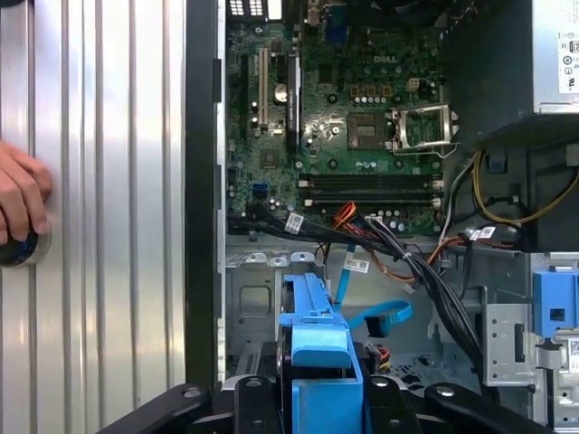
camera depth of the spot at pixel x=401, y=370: 15.7in.
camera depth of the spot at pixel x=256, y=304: 16.4in.
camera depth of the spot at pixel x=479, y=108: 13.5in.
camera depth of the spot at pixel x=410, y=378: 14.9in.
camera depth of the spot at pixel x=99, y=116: 16.6in.
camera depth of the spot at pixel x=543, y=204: 15.8in.
